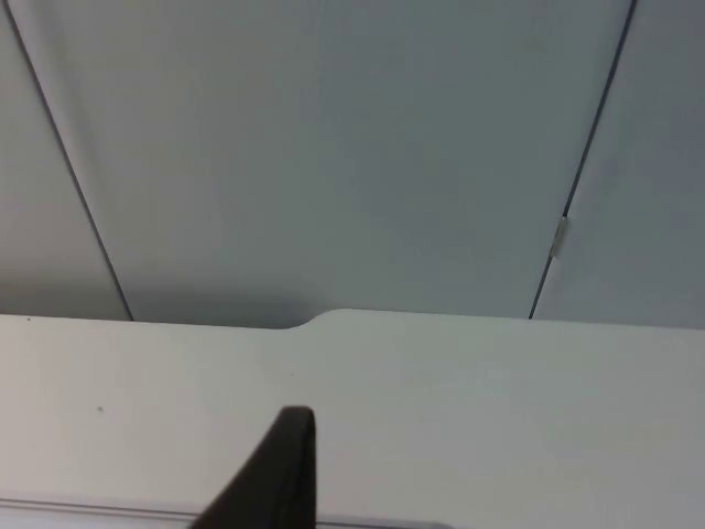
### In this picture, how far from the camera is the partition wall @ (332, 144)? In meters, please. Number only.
0.526

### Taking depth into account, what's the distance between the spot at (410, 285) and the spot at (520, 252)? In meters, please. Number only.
0.109

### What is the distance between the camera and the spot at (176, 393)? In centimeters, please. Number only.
60.3

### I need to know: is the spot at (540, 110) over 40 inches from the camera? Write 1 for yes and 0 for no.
0

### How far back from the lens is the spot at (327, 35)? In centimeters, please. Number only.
45.7

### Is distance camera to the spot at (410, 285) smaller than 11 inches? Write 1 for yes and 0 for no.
0

